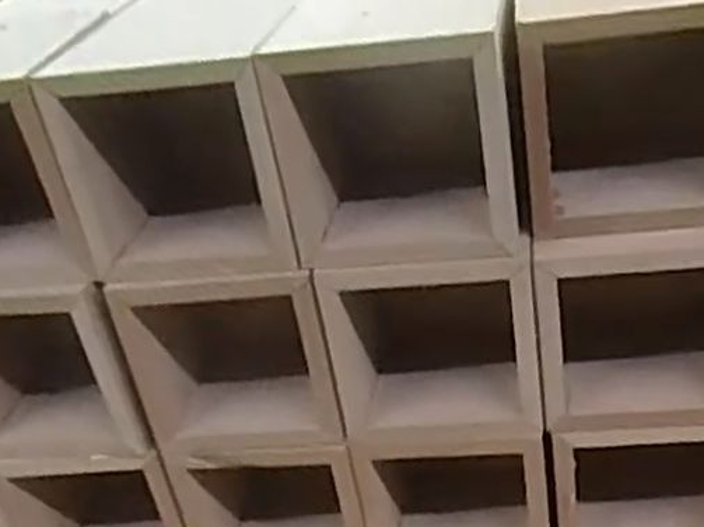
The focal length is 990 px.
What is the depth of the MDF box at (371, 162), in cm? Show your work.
Edge pixels: (271, 139), (511, 139)
Real span ~ 6.8 cm
Span in pixels = 511 - 271 = 240 px
Depth = focal length * real span / span in pixels = 990 * 6.8 / 240 = 28.1 cm
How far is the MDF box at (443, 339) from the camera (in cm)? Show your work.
Edge pixels: (327, 346), (535, 346)
Real span ~ 6.6 cm
Span in pixels = 535 - 327 = 208 px
Depth = focal length * real span / span in pixels = 990 * 6.6 / 208 = 31.4 cm
